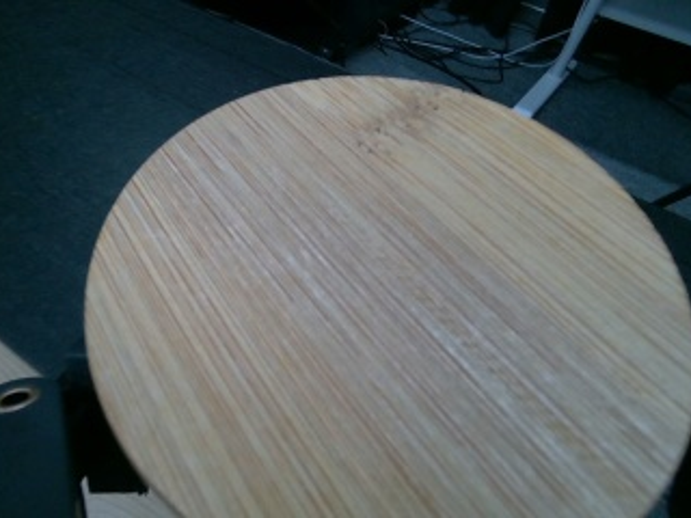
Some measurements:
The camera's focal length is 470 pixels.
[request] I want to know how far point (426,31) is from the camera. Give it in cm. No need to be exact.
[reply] 211
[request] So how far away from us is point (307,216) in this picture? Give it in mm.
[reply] 77
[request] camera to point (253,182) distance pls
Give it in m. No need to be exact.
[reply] 0.08
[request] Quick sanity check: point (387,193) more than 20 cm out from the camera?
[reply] No.
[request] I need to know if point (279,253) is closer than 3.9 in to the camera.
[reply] Yes.
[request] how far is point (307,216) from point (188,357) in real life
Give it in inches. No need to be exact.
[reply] 1
